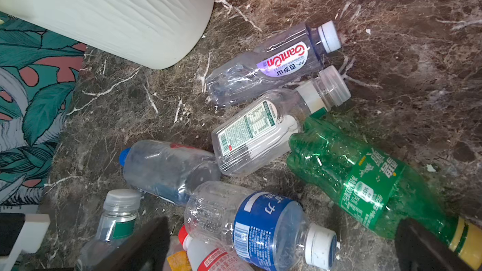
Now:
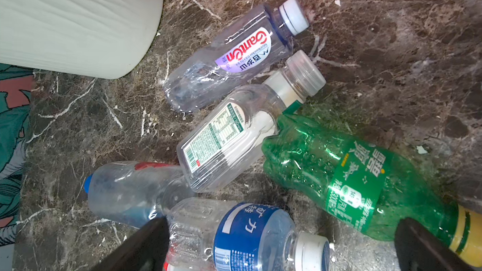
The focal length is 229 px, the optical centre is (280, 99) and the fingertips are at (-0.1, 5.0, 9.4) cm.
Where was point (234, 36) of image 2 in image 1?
[276, 46]
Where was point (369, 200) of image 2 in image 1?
[380, 196]
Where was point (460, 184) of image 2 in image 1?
[463, 203]
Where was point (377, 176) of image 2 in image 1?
[389, 177]
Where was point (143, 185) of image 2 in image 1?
[175, 163]
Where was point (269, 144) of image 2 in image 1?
[295, 141]
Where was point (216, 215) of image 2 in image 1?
[238, 197]
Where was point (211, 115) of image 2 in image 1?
[246, 109]
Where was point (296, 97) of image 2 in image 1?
[323, 105]
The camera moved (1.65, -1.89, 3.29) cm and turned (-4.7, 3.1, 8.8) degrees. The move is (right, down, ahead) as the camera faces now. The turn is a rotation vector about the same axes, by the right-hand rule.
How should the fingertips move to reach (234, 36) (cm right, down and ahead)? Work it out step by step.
Same point in image 1: (276, 46)
Lens distortion: small
Without the rotation = (276, 46) rotated by (4.7, -3.1, -8.8) degrees = (254, 28)
Disparity in x = 254 − 234 = 20 px
Pixels from centre = 254 − 280 = -26 px
Depth = (focal length × move right − pixels from centre × move ahead) / disparity = (229 × 1.65 − (-26) × 3.29) / 20 = (377.85 − (-85.54)) / 20 = 463.39 / 20 = 23.2 cm
Right of the camera ≈ -4.6 cm
Down from the camera ≈ -6.0 cm
From the fingertips = (right, down, depth) − fingertips = (-4.6, -6.0, 23.2) − (-0.1, 5.0, 9.4) = (-4.5, -11.0, 13.8) cm
Between the fingers? no
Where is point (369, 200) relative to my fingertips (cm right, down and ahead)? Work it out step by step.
Same point in image 1: (380, 196)
Lens distortion: small
Without the rotation = (380, 196) rotated by (4.7, -3.1, -8.8) degrees = (375, 158)
Disparity in y = 158 − 200 = -42 px
Pixels from centre = 158 − 99 = 59 px
Depth = (focal length × move down − pixels from centre × move ahead) / disparity = (229 × (-1.89) − 59 × 3.29) / (-42) = (-432.81 − 194.11) / (-42) = -626.92 / (-42) = 14.9 cm
Right of the camera ≈ 5.8 cm
Down from the camera ≈ 6.1 cm
From the fingertips = (right, down, depth) − fingertips = (5.8, 6.1, 14.9) − (-0.1, 5.0, 9.4) = (5.9, 1.1, 5.5) cm
Between the fingers? no
